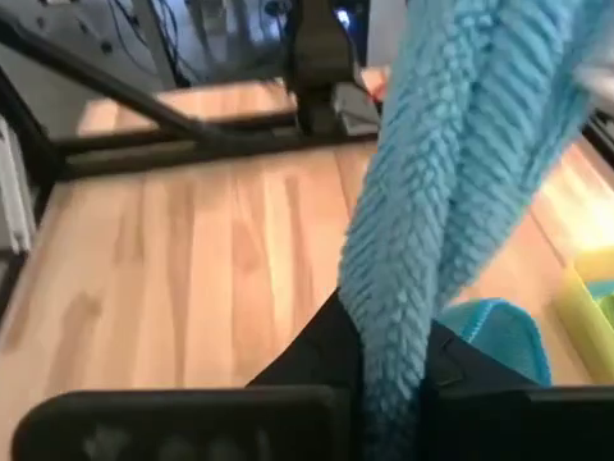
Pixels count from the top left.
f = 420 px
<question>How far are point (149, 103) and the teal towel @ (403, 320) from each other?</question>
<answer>50.5 centimetres or so.</answer>
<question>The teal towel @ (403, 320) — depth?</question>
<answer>It's 7.0 centimetres away.</answer>
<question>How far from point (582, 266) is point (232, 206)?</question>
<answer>Roughly 38.4 centimetres.</answer>
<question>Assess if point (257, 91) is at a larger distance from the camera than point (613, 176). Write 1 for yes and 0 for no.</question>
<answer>1</answer>
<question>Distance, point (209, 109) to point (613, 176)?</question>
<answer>About 57.4 centimetres, straight-line.</answer>
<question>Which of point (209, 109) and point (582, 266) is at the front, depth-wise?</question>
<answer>Point (582, 266) is in front.</answer>
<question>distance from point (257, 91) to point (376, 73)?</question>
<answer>I get 19.9 centimetres.</answer>
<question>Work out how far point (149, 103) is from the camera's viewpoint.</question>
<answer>It's roughly 50.2 centimetres from the lens.</answer>
